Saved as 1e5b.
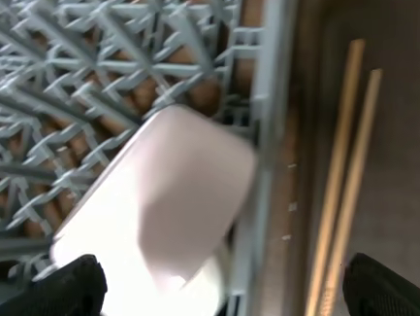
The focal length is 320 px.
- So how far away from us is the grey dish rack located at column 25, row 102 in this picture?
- 29.0 centimeters.
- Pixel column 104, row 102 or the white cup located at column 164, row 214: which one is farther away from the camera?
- Pixel column 104, row 102.
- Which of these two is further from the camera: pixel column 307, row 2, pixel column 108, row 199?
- Pixel column 307, row 2.
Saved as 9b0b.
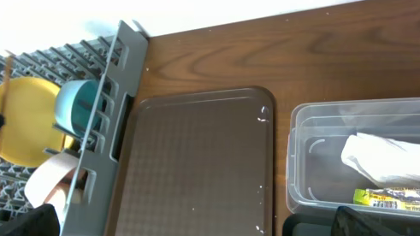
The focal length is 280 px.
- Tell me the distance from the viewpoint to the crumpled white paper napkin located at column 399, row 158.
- 38.0 centimeters.
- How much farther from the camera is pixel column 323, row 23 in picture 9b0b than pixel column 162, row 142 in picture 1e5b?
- 40.8 centimeters.
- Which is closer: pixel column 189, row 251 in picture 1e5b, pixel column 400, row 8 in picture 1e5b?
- Pixel column 189, row 251 in picture 1e5b.
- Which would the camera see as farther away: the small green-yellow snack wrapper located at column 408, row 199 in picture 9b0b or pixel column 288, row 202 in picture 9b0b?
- Pixel column 288, row 202 in picture 9b0b.
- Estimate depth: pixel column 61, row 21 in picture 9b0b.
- 66.7 centimeters.
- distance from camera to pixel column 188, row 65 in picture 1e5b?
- 25.7 centimeters.
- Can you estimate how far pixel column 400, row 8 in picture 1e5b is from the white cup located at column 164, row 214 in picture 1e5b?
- 24.9 centimeters.
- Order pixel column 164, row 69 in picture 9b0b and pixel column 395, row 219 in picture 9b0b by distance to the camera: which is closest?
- Pixel column 395, row 219 in picture 9b0b.
